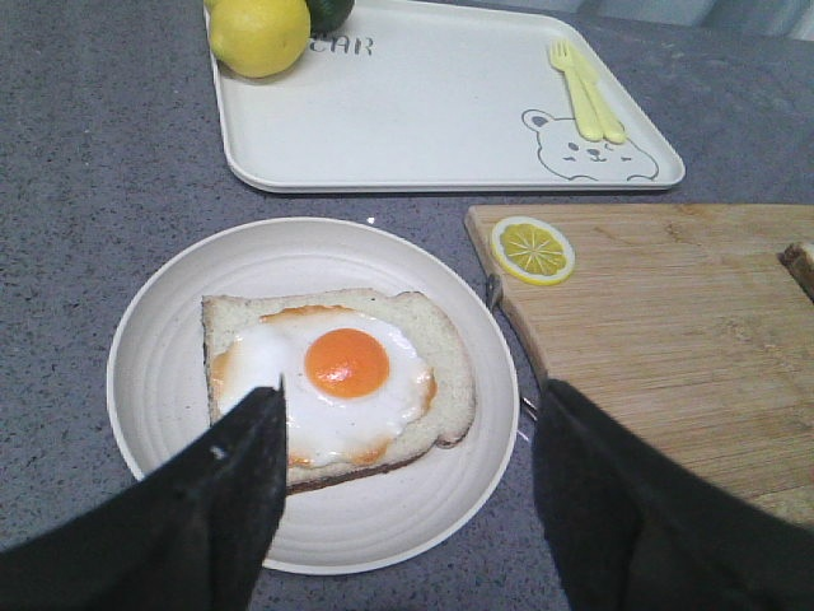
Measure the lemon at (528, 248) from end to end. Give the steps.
Physical size: about 5.8 cm
Edges: (493, 230), (572, 270)
Size in pixels = sqrt((572 - 493)^2 + (270 - 230)^2) = 89 px
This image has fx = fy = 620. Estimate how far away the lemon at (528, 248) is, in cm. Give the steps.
Depth = focal length * physical size / size in pixels = 620 * 5.8 / 89 = 40.4 cm
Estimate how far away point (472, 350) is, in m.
0.347
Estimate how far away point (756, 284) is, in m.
0.447
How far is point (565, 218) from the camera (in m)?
0.445
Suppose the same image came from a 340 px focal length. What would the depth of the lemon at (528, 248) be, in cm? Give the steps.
Depth = focal length * physical size / size in pixels = 340 * 5.8 / 89 = 22.2 cm
